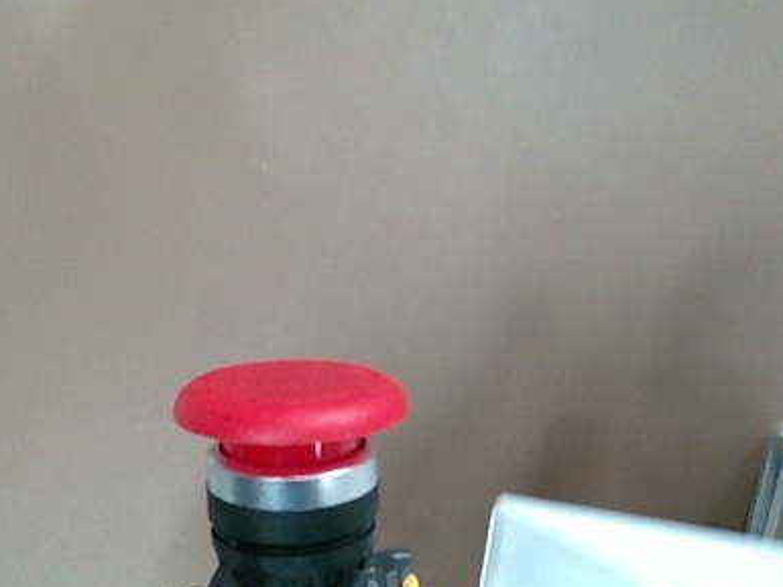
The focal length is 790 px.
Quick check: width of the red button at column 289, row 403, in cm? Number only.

3.9

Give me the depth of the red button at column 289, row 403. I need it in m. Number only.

0.129

